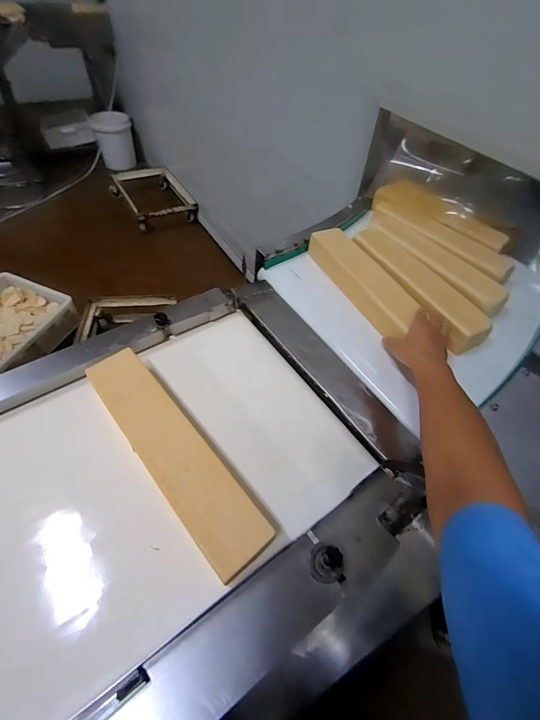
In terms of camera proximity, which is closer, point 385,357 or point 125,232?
point 385,357

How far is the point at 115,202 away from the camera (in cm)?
235.3

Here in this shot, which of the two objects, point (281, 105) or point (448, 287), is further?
point (281, 105)

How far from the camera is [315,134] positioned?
2.121m

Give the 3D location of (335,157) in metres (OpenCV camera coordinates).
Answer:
(0.389, -1.207, 1.998)

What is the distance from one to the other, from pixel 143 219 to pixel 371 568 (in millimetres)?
2435

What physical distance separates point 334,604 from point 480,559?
19.7 cm

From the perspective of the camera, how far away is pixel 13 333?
1.409 meters

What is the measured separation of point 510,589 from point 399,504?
0.699 ft

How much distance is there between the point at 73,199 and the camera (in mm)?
2363

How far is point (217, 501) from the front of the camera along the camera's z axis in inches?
16.10

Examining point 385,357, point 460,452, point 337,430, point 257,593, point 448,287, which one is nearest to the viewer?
point 460,452

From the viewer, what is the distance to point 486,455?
335 mm

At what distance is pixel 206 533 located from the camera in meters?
0.388

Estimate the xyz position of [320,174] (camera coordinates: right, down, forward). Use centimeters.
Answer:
(30.0, -111.3, 201.1)

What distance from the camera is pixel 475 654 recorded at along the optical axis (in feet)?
0.850

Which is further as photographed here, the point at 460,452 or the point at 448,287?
the point at 448,287

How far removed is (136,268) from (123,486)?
1.926m

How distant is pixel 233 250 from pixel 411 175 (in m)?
1.555

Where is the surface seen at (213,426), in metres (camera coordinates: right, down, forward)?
(-0.089, 0.106, 0.532)

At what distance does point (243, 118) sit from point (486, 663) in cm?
292.2

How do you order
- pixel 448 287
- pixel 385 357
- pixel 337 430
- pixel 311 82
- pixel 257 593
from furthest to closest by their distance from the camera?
pixel 311 82 > pixel 448 287 > pixel 385 357 > pixel 337 430 > pixel 257 593

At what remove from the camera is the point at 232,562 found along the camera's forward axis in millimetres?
373
